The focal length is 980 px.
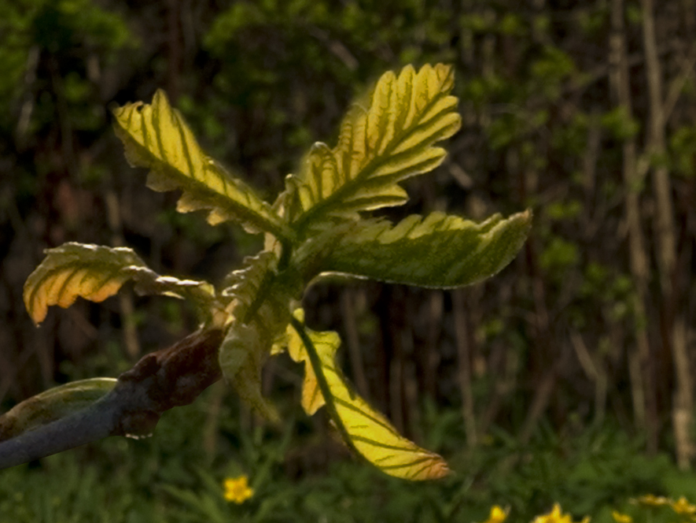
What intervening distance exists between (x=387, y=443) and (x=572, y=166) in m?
4.60

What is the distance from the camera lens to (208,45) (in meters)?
5.07

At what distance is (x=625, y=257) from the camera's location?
511cm

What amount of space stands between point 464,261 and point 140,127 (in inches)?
11.6

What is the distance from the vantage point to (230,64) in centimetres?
522

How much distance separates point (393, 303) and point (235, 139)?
55.2 inches

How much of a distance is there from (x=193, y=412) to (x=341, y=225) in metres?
3.83

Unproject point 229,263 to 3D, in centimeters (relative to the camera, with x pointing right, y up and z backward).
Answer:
(-67, -1, -551)

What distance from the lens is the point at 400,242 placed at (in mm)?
833

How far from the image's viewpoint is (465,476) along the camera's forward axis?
2.84m

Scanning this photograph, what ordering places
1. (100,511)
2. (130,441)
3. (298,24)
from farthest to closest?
(298,24), (130,441), (100,511)

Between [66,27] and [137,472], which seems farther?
[66,27]

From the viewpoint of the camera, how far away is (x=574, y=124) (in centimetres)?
488

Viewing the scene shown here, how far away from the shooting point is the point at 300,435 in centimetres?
553

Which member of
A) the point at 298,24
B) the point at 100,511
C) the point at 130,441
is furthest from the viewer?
the point at 298,24

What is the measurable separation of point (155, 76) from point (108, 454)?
211cm

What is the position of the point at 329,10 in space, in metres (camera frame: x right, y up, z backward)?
(-0.10, 1.33, -5.22)

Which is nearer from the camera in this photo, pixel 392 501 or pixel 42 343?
pixel 392 501

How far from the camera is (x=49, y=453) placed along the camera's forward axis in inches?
28.8

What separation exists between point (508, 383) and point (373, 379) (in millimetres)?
718

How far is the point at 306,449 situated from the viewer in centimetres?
527

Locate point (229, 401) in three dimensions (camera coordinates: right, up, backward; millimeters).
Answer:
(-646, -759, -5340)

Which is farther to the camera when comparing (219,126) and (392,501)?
(219,126)
